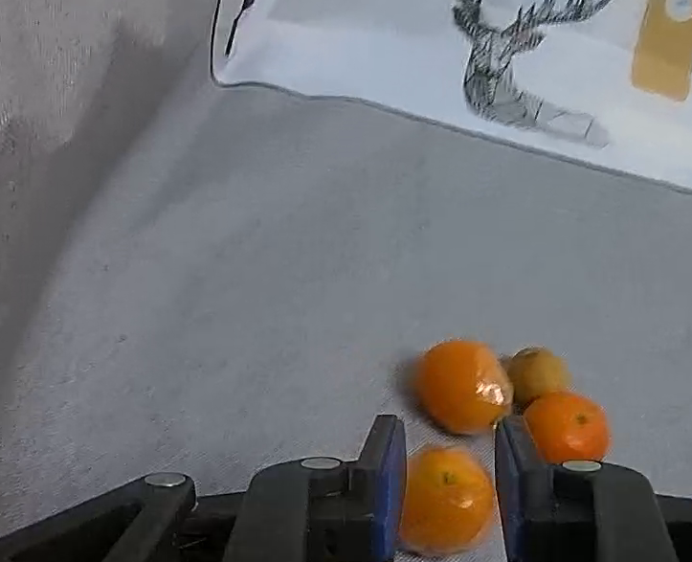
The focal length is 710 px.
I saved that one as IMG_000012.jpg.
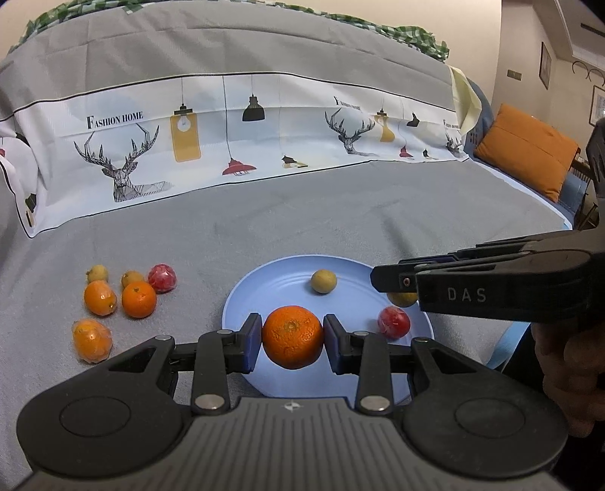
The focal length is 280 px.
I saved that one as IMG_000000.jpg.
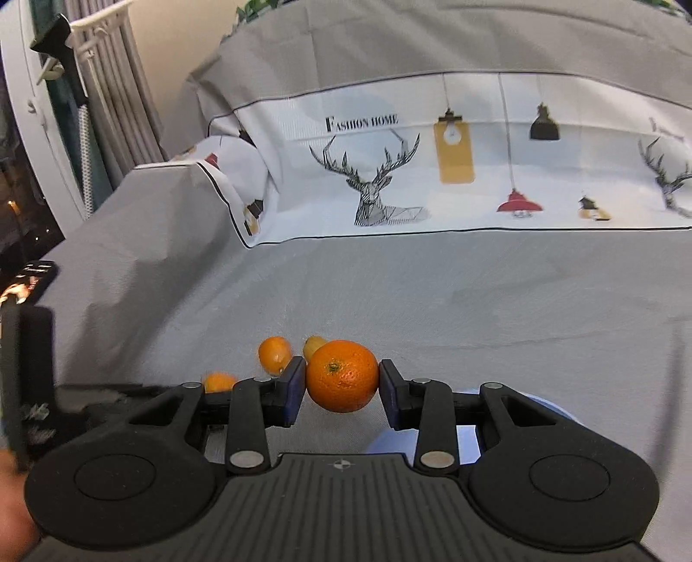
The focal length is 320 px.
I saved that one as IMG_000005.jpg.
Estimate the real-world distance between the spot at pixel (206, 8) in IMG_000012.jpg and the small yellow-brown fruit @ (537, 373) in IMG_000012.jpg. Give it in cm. 25.9 centimetres
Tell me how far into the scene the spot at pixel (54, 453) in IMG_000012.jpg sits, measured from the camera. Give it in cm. 23.1 centimetres
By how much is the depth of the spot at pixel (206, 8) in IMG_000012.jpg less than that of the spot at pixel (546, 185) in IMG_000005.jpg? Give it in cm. 8.7 centimetres
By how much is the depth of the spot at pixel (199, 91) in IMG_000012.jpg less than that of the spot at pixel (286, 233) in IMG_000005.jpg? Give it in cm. 11.8 centimetres
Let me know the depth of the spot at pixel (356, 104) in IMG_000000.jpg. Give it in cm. 74.3 centimetres
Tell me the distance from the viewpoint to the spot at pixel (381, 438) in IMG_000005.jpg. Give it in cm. 21.9 centimetres
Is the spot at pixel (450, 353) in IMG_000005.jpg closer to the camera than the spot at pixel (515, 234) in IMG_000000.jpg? Yes
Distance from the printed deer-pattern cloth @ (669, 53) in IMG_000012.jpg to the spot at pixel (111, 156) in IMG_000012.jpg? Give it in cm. 48.7 centimetres
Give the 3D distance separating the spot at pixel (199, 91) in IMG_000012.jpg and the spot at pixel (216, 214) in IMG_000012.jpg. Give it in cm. 11.4 centimetres
